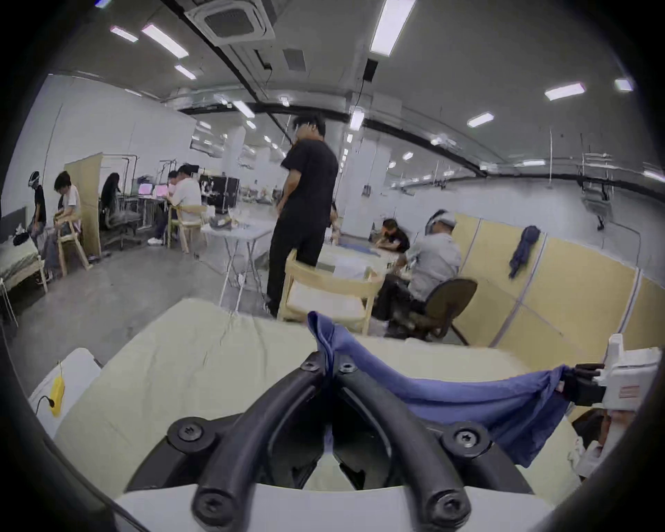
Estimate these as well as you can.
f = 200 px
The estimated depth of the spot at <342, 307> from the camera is 3.8 feet.
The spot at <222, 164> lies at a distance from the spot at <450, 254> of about 24.8 feet.
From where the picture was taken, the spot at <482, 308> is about 5.3 feet away.
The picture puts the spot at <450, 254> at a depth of 4.2 feet.
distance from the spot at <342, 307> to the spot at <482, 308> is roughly 5.0 feet
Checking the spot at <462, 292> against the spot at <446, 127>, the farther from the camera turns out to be the spot at <446, 127>.
